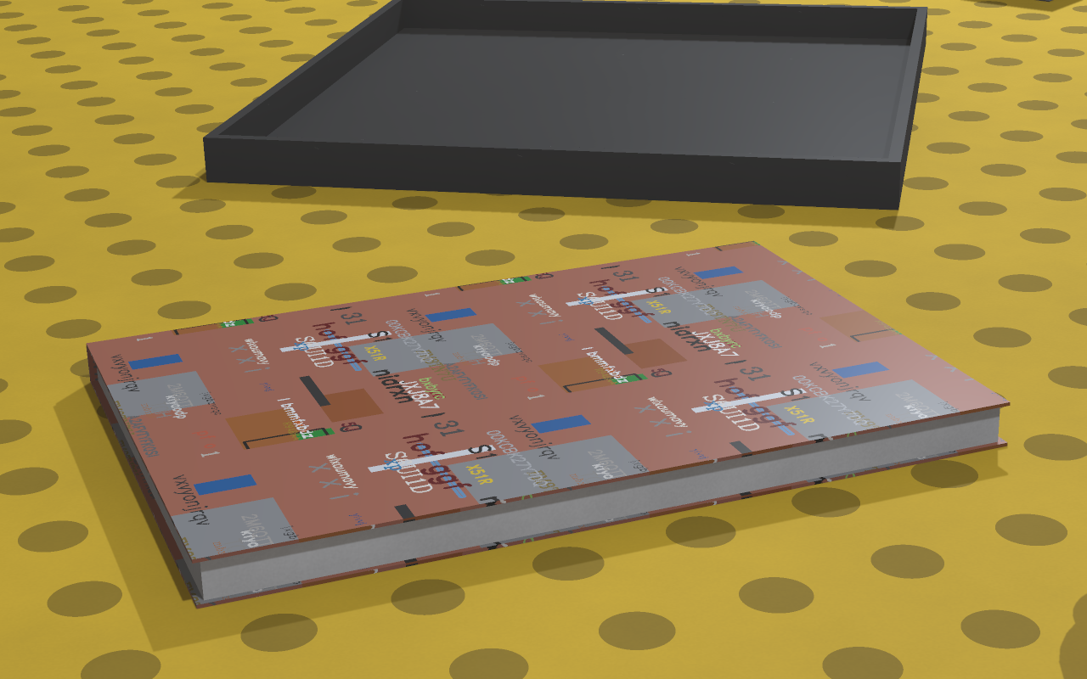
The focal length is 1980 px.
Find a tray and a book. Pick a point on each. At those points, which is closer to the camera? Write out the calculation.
Tray: pixel (596, 102), depth ~ 85.6 cm
Book: pixel (515, 414), depth ~ 51.9 cm
Compare the depths: 51.9 < 85.6
Answer: book
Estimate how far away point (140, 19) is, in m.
1.053
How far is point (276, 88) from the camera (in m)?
0.831
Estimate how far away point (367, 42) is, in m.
0.945
